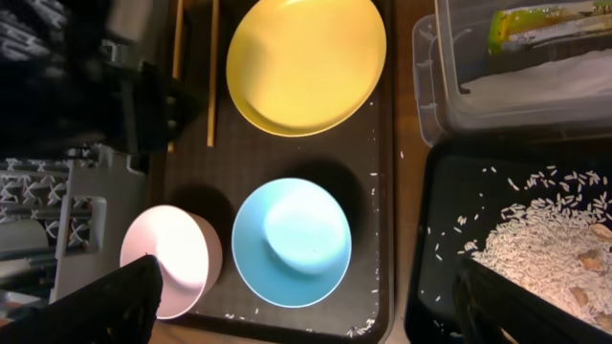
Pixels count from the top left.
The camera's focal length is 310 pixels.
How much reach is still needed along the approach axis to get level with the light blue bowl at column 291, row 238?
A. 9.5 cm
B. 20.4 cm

B

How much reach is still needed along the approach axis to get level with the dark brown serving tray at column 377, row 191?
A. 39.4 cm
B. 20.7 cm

B

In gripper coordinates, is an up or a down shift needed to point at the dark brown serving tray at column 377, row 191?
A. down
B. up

A

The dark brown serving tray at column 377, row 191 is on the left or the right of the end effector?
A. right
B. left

A

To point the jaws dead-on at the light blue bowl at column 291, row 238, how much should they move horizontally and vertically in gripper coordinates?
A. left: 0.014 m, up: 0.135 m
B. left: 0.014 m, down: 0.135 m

B

